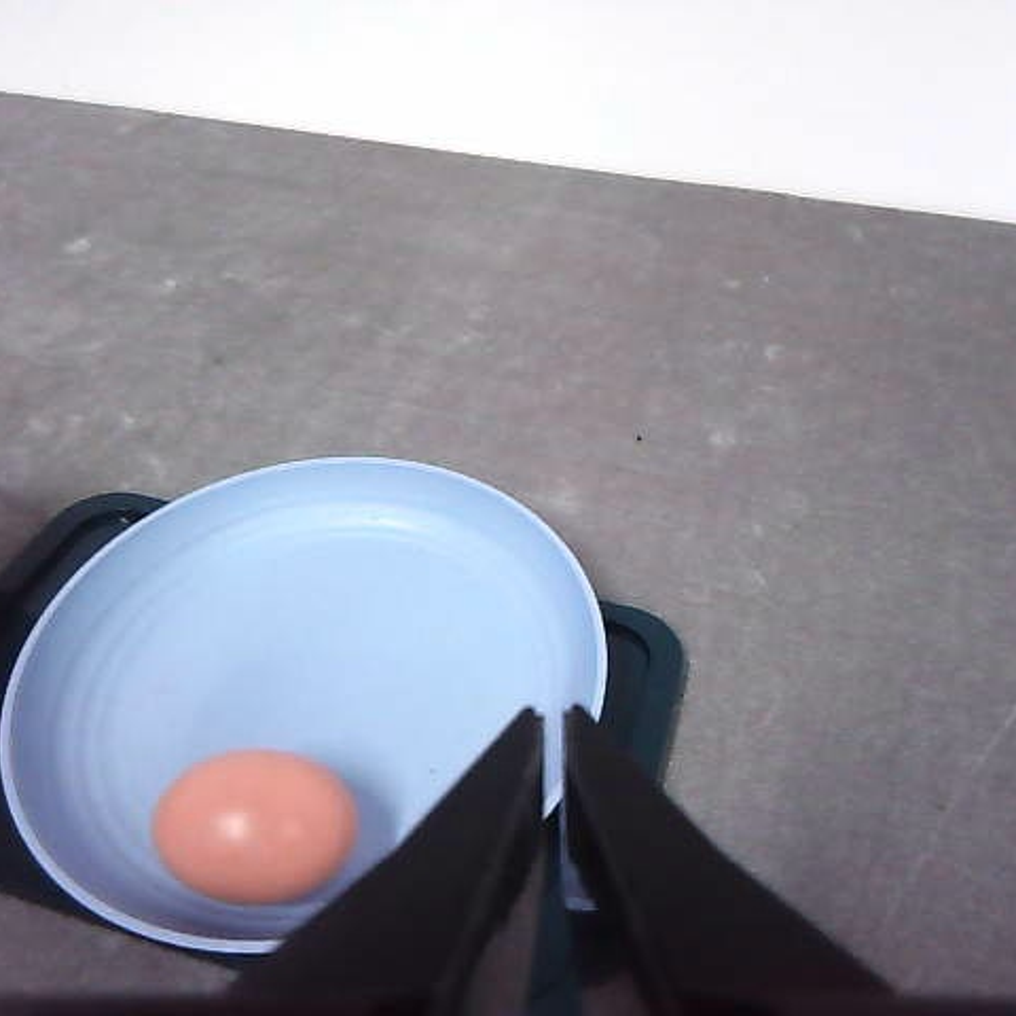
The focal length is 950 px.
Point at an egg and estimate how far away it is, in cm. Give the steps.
Pixel: (257, 826)
Opposite edges: (153, 826), (356, 826)
Size in the image = 356 - 153 = 203 px
Actual size ≈ 5.9 cm
Distance from the camera = focal length × actual size / size in the image = 950 × 5.9 / 203 = 27.6 cm
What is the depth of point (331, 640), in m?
0.36
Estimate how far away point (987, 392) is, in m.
0.51
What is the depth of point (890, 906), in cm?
30.2
